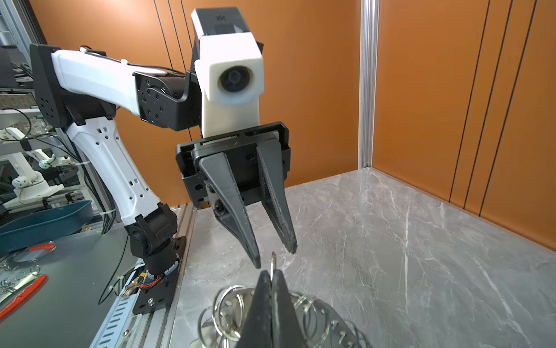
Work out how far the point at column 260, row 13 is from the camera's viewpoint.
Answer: Around 62.8 cm
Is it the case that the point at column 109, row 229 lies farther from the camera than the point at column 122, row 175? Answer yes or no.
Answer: Yes
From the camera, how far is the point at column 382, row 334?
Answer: Around 28.9 cm
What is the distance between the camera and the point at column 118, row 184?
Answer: Around 37.3 cm
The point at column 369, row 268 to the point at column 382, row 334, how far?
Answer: Around 11.4 cm
